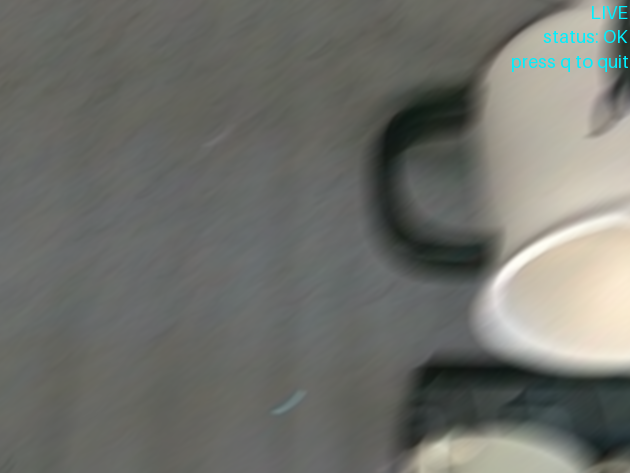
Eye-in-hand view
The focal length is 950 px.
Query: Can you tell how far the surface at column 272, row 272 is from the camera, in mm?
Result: About 433 millimeters.
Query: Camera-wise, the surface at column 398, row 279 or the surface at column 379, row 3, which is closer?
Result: The surface at column 379, row 3 is nearer.
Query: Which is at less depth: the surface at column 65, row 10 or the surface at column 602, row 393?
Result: That's the surface at column 65, row 10.
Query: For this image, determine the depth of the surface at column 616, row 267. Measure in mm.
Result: I'd estimate 332 millimeters.
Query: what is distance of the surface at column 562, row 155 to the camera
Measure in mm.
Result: Roughly 265 millimeters from the viewpoint.
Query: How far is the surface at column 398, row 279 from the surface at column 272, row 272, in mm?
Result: I'd say 58 millimeters.
